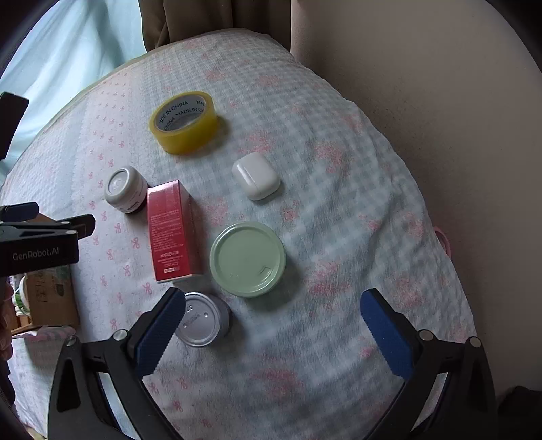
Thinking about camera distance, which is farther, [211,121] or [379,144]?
[379,144]

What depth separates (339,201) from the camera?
0.755 feet

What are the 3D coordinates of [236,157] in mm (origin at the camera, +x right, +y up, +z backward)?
(-44, 94, -248)

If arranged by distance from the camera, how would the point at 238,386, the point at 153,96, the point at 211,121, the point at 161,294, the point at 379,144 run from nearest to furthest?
the point at 238,386 → the point at 161,294 → the point at 211,121 → the point at 379,144 → the point at 153,96

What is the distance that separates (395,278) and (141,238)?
0.31 metres

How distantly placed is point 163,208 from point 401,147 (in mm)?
471

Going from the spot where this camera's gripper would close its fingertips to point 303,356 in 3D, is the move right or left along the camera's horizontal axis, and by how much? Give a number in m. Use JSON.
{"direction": "right", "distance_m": 0.031}

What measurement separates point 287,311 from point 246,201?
0.418 ft

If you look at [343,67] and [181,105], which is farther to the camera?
[343,67]

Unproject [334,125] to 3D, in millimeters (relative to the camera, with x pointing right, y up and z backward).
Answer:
(92, 154, -265)

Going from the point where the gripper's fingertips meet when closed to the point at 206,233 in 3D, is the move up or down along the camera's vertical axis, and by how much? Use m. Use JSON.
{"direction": "up", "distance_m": 0.034}

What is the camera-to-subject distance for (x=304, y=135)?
25.6 centimetres

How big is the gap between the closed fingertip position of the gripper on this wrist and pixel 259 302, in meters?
0.08

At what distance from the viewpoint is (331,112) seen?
27.6cm

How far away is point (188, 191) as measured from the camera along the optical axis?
0.23 metres

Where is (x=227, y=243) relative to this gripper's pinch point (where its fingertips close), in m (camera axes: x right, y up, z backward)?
(-0.039, 0.026, -0.054)

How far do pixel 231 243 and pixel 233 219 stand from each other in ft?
0.17

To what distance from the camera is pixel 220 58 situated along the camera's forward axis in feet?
1.05

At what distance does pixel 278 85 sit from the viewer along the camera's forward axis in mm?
293

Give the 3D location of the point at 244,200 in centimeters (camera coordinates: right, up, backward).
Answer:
(-3.0, 3.5, -23.3)

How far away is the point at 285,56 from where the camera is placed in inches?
13.30

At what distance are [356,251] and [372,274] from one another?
1.26 inches

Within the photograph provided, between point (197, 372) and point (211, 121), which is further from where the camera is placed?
point (211, 121)

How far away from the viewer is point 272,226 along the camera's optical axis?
0.22 m

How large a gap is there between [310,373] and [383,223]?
188 mm

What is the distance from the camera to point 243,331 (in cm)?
19.0

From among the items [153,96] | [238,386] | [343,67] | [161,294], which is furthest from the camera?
[343,67]
